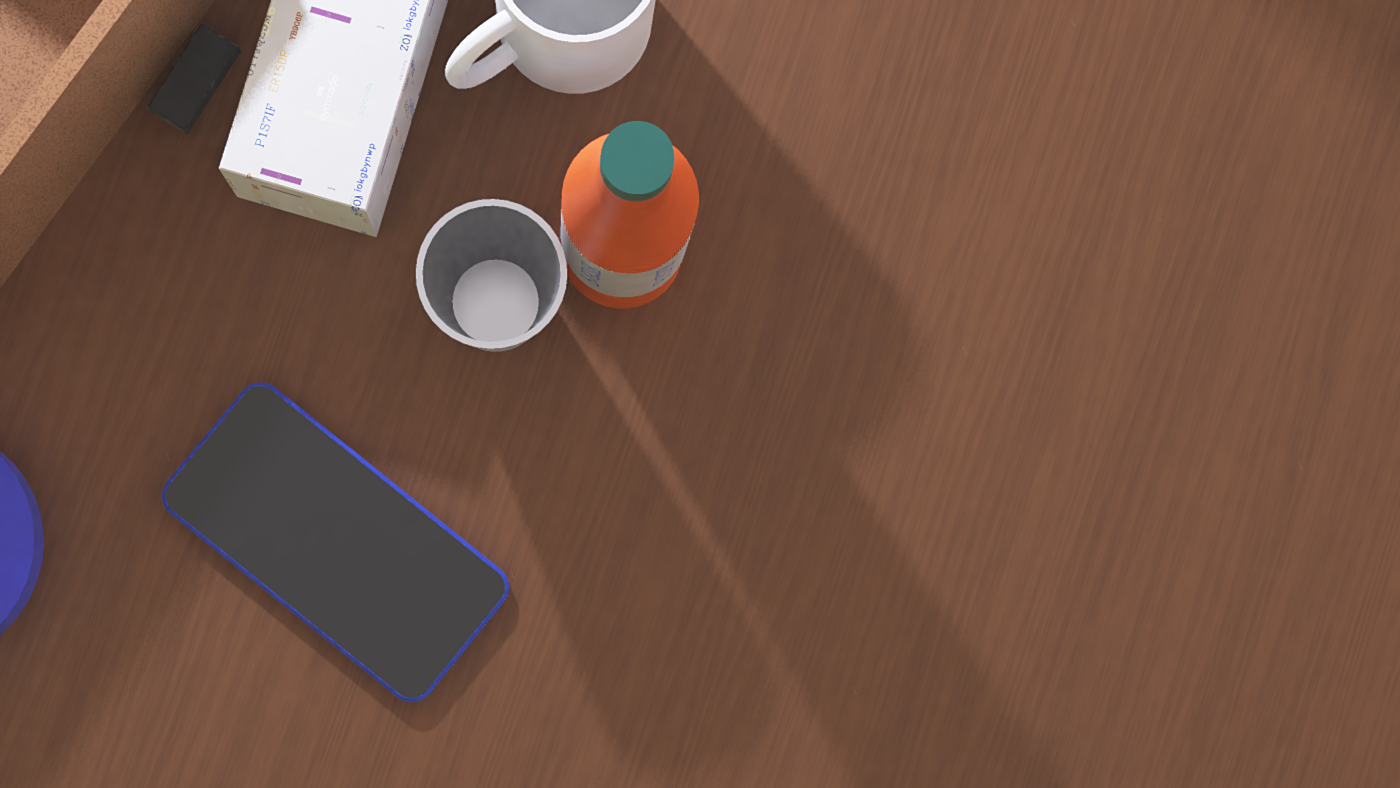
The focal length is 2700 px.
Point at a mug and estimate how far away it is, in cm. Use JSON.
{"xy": [555, 50], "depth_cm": 123.5}
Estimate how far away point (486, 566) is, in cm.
128.7
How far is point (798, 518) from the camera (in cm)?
130.6
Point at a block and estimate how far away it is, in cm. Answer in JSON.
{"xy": [194, 79], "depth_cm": 129.8}
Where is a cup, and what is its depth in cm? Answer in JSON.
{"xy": [491, 274], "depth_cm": 130.6}
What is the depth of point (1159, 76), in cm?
133.9
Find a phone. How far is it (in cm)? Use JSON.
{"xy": [335, 542], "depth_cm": 128.4}
